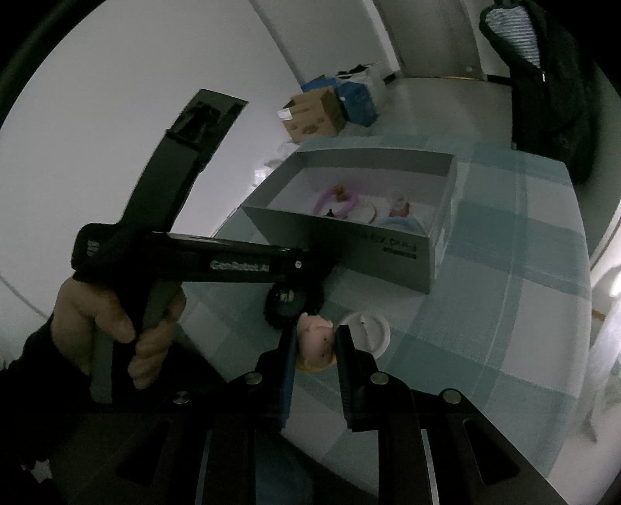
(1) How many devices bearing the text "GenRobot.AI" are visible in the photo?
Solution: One device bearing that text is visible.
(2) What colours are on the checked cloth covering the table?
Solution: Blue-green and white
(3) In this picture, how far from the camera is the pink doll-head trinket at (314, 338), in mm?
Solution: roughly 116 millimeters
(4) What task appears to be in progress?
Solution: Sorting small trinkets on a table
